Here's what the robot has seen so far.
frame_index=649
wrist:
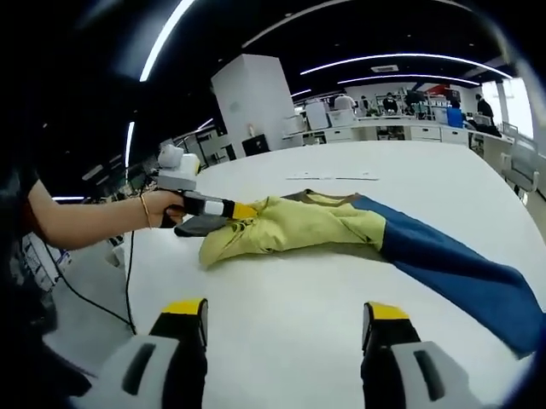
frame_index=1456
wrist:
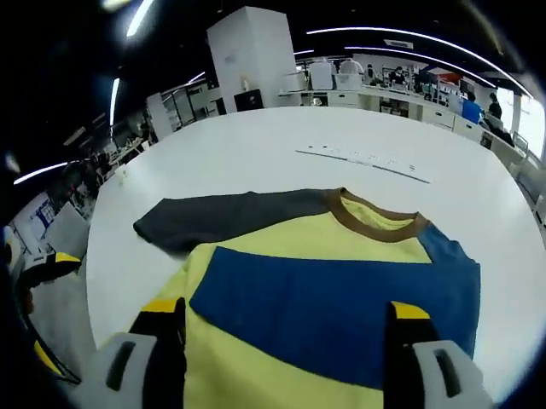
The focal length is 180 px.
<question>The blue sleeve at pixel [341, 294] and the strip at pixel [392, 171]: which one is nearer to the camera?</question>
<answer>the blue sleeve</answer>
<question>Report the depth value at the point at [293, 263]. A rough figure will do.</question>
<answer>180 millimeters</answer>
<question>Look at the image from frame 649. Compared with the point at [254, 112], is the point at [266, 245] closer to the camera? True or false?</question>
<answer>true</answer>
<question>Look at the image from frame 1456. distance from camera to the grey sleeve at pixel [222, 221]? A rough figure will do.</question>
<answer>247 millimeters</answer>
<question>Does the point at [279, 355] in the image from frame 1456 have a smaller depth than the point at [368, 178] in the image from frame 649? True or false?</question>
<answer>true</answer>
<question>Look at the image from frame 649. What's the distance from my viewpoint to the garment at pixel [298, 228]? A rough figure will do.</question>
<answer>259 millimeters</answer>
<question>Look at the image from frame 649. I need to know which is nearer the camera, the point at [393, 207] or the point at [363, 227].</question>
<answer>the point at [363, 227]</answer>
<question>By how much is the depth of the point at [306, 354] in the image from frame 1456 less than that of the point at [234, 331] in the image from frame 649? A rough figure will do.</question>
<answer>58 millimeters</answer>
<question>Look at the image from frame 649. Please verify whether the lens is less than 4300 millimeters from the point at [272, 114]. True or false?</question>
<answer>true</answer>
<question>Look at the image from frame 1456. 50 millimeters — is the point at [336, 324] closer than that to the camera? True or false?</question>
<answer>false</answer>
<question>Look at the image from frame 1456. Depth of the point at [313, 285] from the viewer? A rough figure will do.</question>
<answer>160 millimeters</answer>
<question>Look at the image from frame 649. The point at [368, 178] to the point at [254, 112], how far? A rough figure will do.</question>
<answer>2663 millimeters</answer>
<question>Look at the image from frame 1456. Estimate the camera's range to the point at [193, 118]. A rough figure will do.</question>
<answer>4644 millimeters</answer>
